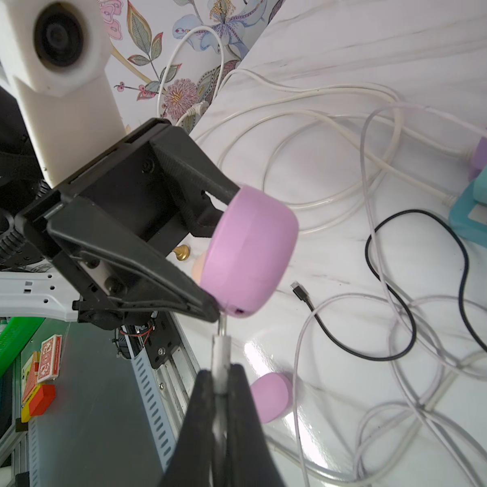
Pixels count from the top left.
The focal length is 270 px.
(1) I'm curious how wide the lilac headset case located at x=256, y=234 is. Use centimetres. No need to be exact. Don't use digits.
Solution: Three centimetres
